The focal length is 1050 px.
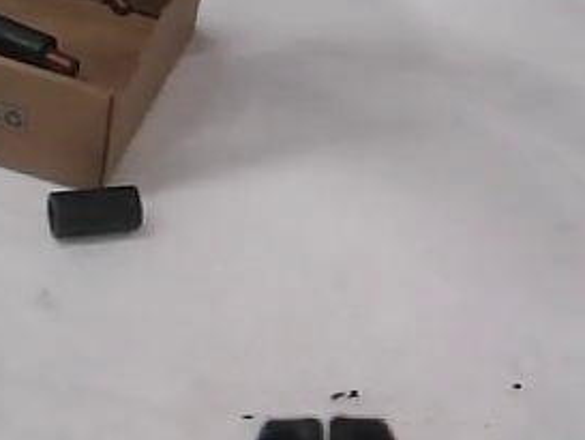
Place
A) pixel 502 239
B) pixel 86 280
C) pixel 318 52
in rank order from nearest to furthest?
pixel 86 280 → pixel 502 239 → pixel 318 52

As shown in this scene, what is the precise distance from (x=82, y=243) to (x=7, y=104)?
6.0 centimetres

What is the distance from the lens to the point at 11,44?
0.457 metres

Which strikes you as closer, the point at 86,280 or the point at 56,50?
the point at 86,280

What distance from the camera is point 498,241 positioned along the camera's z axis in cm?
44.3

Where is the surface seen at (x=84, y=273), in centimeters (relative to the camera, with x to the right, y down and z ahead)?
(-7.5, 1.9, 38.3)

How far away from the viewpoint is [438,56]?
1.806 ft

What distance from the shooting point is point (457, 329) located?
39.9cm

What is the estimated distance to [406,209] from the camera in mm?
448

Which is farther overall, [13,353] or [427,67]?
[427,67]

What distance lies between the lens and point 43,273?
379 mm

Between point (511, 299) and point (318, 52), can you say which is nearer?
point (511, 299)

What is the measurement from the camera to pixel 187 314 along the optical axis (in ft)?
1.239

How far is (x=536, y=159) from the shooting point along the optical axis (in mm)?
495

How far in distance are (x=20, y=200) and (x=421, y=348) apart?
16.1 cm

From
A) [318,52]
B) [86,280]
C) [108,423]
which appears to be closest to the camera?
[108,423]

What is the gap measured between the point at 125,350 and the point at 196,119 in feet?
0.460

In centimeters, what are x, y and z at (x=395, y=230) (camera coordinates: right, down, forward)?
(4.3, 0.4, 43.6)

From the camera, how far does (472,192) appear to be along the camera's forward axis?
46.6cm

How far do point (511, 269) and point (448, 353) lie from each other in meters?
0.061

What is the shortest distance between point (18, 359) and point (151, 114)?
5.87 inches

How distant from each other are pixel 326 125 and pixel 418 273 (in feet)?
0.320

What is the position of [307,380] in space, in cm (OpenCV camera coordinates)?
(0.5, 5.6, 36.5)
